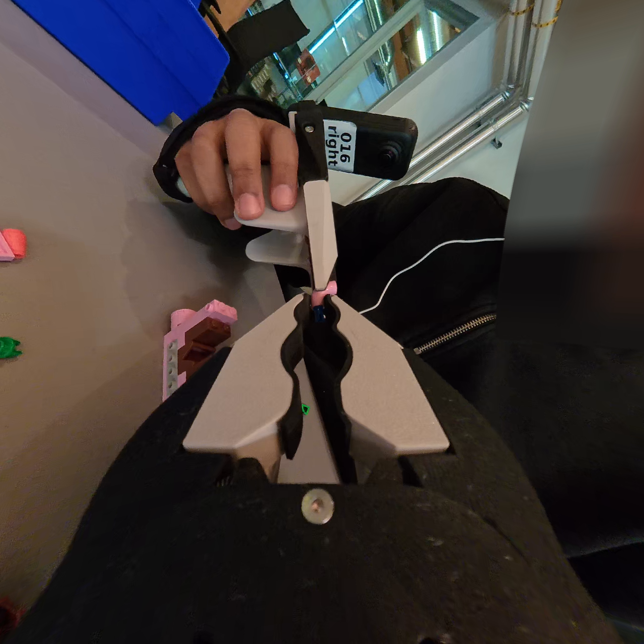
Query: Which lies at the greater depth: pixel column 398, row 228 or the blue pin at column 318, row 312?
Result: Probably pixel column 398, row 228.
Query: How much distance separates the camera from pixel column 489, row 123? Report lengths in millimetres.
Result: The depth is 2480 mm.
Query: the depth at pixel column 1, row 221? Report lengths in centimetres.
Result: 12.2 cm from the camera.
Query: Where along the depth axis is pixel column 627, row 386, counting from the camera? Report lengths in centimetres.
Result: Roughly 21.3 cm.
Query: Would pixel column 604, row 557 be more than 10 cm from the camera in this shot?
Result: Yes
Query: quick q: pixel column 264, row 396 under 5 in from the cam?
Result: Yes
